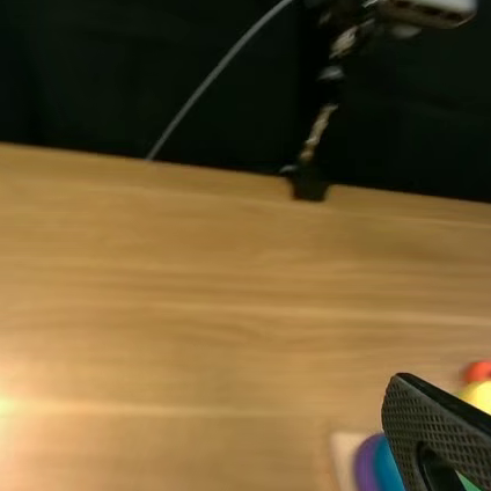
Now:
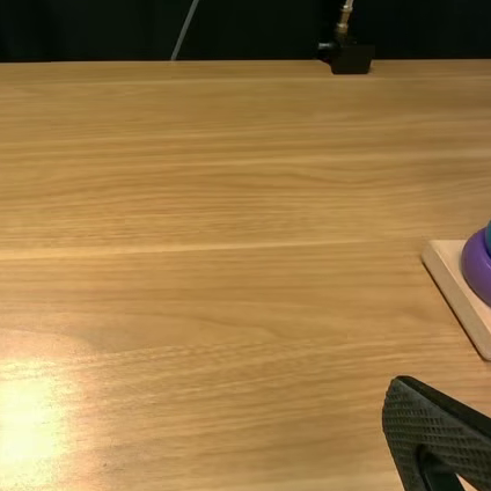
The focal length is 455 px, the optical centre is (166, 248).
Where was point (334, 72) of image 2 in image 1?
[293, 196]
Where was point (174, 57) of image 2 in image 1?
[151, 155]
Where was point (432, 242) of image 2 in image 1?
[334, 436]
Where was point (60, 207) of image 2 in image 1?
[21, 348]
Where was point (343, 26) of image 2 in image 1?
[308, 153]
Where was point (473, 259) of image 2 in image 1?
[361, 467]
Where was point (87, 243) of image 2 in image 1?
[41, 397]
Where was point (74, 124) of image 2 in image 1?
[45, 237]
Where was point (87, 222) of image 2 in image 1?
[44, 370]
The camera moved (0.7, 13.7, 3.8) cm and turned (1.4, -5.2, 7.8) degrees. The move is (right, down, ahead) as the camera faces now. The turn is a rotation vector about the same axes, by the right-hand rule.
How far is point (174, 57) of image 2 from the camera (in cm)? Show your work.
In image 1: (151, 155)
Lens distortion: small
Corrected for the turn = (151, 155) rotated by (-1.4, 5.2, -7.8) degrees = (180, 167)
Shift in y = 167 − 57 = 110 px
Pixels from centre = 167 − 248 = -81 px
Depth = (focal length × move down − pixels from centre × move ahead) ÷ shift = (455 × 13.7 − (-81) × 3.8) ÷ 110 = (6233.5 − (-307.8)) ÷ 110 = 6541.3 ÷ 110 = 59.5 cm
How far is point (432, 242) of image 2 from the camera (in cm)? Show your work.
In image 1: (334, 436)
Lens distortion: small
Corrected for the turn = (334, 436) rotated by (-1.4, 5.2, -7.8) degrees = (411, 428)
Shift in y = 428 − 242 = 186 px
Pixels from centre = 428 − 248 = 180 px
Depth = (focal length × move down − pixels from centre × move ahead) ÷ shift = (455 × 13.7 − 180 × 3.8) ÷ 186 = (6233.5 − 684) ÷ 186 = 5549.5 ÷ 186 = 29.8 cm
